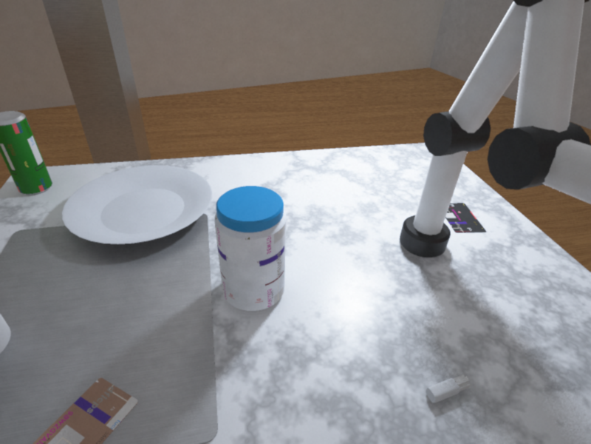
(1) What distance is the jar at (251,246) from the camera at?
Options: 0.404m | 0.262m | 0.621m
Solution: 0.404m
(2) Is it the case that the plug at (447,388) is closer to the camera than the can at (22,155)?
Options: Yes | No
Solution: Yes
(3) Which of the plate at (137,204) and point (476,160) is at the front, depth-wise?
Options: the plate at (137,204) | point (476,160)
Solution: the plate at (137,204)
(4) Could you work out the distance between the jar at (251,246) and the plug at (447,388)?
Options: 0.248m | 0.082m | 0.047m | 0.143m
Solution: 0.248m
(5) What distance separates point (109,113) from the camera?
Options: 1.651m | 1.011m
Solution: 1.651m
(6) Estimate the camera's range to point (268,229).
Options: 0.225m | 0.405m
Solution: 0.405m
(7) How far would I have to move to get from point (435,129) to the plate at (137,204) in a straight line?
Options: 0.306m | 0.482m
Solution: 0.482m
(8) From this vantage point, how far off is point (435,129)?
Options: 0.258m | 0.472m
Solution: 0.472m
